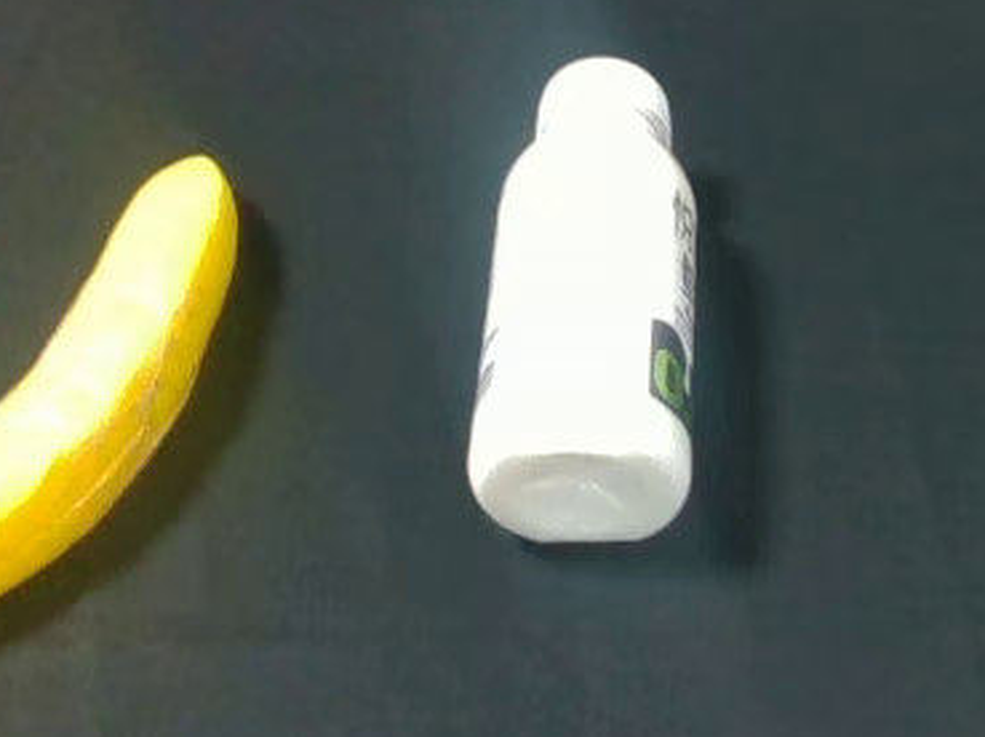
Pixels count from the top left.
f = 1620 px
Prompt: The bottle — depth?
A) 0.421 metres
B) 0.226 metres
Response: A

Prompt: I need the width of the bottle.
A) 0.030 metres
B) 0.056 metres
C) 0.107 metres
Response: B

